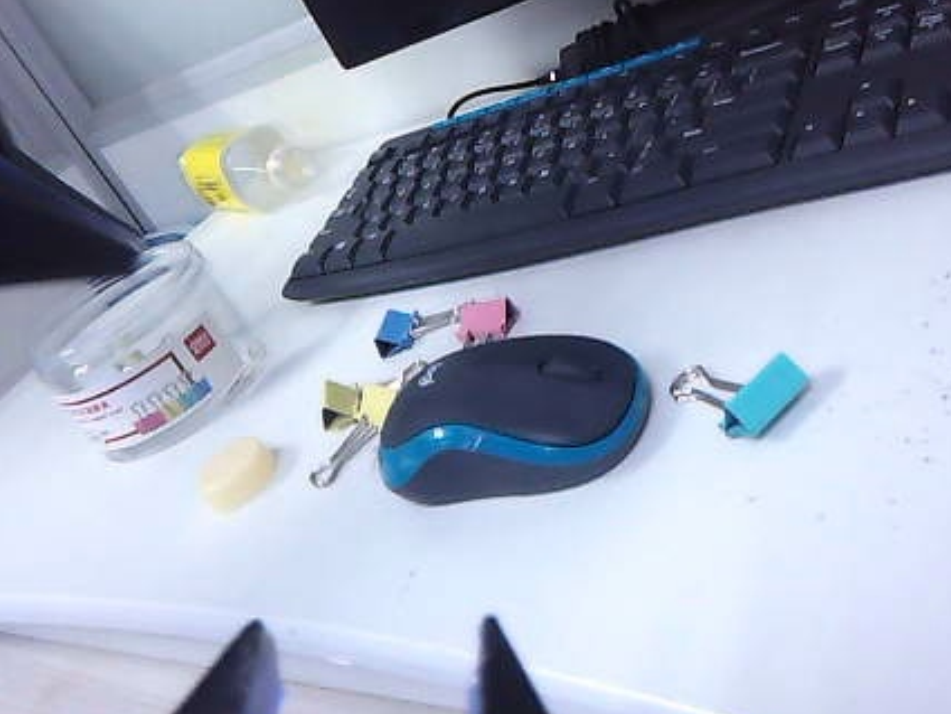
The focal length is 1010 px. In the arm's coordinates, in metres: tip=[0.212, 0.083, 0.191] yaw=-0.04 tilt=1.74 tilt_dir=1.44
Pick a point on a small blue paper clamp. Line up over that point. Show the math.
Small blue paper clamp: pixel (759, 401)
Where the gripper would land: below the picture
Error right in the picture ≈ 0.044 m
Error up in the picture ≈ 0.184 m
Picture right, in the arm's axes = (cos(yaw), sin(yaw)) = (cos(-0.04), sin(-0.04)) = (0.999, -0.040)
Picture up, in the arm's axes = (-sin(yaw), cos(yaw)) = (0.040, 0.999)
Move = error right · picture right + error up · picture up = 0.044 · (0.999, -0.040) + 0.184 · (0.040, 0.999) = (0.051, 0.182) m
New position = tip + move = (0.212, 0.083) + (0.051, 0.182) = (0.263, 0.265) m
Length of the move = √(0.051² + 0.182²) = 0.189 m
Already lined up (within 0.02 m)? 0.189 ≥ 0.02, so no
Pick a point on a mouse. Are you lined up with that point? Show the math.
Mouse: pixel (515, 417)
Where the gripper would land: below the picture
Error right in the picture ≈ -0.026 m
Error up in the picture ≈ 0.203 m
Picture right, in the arm's axes = (cos(yaw), sin(yaw)) = (cos(-0.04), sin(-0.04)) = (0.999, -0.040)
Picture up, in the arm's axes = (-sin(yaw), cos(yaw)) = (0.040, 0.999)
Move = error right · picture right + error up · picture up = -0.026 · (0.999, -0.040) + 0.203 · (0.040, 0.999) = (-0.018, 0.204) m
New position = tip + move = (0.212, 0.083) + (-0.018, 0.204) = (0.194, 0.287) m
Length of the move = √((-0.018)² + 0.204²) = 0.205 m
Lined up (within 0.02 m)? 0.205 ≥ 0.02, so no
